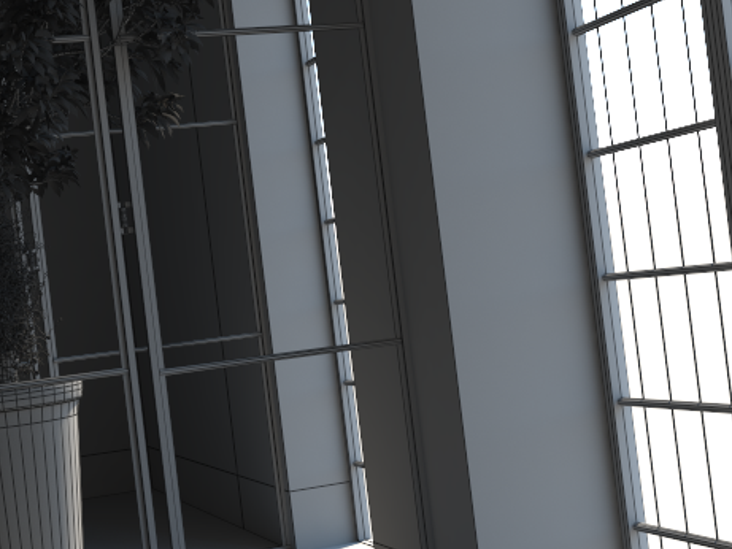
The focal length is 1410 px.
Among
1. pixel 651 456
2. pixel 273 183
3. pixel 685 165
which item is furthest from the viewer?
pixel 273 183

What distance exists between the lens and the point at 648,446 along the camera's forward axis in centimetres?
468

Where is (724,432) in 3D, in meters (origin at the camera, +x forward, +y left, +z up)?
(4.28, -1.08, -0.47)

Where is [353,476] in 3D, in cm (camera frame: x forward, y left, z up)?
(735, 7, -105)

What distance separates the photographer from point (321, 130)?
23.9 ft

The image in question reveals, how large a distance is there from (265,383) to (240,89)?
5.04ft

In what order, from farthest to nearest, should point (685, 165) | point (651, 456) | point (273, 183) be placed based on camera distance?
point (273, 183), point (651, 456), point (685, 165)

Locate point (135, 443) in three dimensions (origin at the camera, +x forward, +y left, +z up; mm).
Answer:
(4654, 765, -562)

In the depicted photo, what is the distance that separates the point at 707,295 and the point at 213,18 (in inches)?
161

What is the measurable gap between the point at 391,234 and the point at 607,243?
756 millimetres

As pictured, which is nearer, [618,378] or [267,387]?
[618,378]

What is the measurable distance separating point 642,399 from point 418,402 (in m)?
0.79

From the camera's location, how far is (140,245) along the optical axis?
4.68 metres

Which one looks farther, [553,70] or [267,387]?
[267,387]

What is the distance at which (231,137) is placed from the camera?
755cm

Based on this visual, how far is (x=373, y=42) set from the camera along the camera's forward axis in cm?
501

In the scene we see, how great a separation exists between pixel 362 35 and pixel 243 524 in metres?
3.98

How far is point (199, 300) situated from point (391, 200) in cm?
377

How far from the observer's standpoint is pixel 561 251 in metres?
4.82

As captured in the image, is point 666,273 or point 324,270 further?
point 324,270

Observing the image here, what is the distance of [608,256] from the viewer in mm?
4782

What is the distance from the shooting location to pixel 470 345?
4680 mm

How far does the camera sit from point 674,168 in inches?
172
